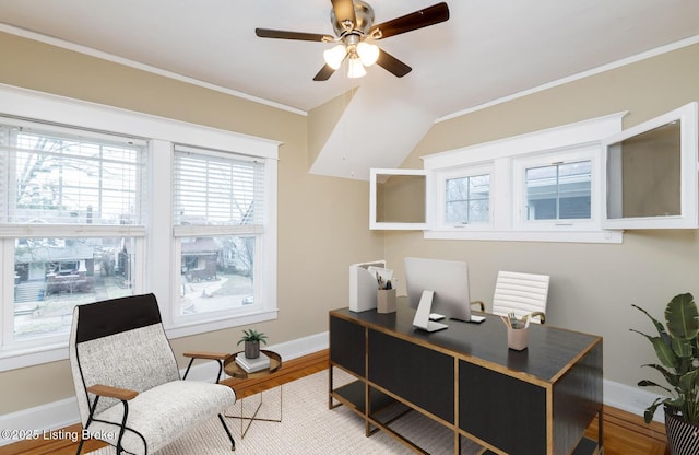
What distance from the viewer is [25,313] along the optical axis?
2250 mm

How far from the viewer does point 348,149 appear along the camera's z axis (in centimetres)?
363

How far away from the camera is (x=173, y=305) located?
285 cm

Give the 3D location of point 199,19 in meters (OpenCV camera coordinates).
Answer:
(-0.98, -1.35, 2.07)

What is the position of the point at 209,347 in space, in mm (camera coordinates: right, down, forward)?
(-1322, 1126, 2992)

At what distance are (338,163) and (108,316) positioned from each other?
2590 mm

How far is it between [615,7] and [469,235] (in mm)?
2134

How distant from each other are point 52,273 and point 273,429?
6.49ft

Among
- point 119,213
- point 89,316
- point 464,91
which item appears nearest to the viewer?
point 89,316

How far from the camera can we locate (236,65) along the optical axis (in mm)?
2645

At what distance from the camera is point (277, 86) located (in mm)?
3041

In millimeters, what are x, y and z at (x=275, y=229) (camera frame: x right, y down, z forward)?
(-794, 18, 3422)

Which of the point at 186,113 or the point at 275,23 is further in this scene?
the point at 186,113

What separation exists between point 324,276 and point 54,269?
2.44 meters

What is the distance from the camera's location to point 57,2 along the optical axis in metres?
1.92

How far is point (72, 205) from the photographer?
94.3 inches

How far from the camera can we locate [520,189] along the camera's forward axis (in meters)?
3.19

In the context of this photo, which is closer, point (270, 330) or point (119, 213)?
point (119, 213)

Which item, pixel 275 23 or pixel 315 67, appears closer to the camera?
pixel 275 23

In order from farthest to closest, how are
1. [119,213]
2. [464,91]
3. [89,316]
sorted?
[464,91] → [119,213] → [89,316]

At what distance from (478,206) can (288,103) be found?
2.36 m

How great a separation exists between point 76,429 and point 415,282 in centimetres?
260

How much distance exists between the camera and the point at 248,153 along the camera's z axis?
127 inches
